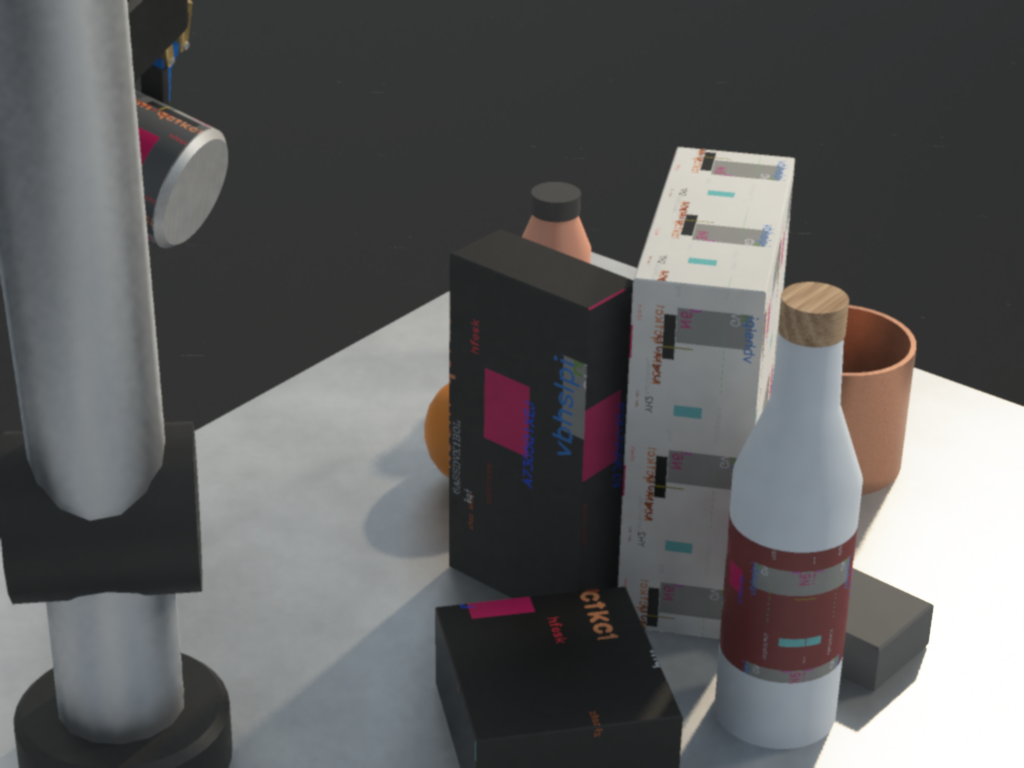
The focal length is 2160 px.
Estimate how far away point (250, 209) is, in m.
3.034
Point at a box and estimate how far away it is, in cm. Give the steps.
Position in the image: (698, 376)
Edges: (674, 633), (721, 151)
Size in the image = sqrt((721 - 674)^2 + (633 - 151)^2) = 484 px
True size ≈ 25.7 cm
Depth = focal length * true size / size in the image = 2160 * 25.7 / 484 = 114.7 cm
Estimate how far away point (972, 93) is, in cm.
345.1
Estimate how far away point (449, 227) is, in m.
2.994
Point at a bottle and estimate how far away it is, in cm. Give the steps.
Position in the image: (791, 538)
Edges: (730, 508), (857, 522)
Size in the image = sqrt((857 - 730)^2 + (522 - 508)^2) = 128 px
True size ≈ 5.8 cm
Depth = focal length * true size / size in the image = 2160 * 5.8 / 128 = 97.9 cm
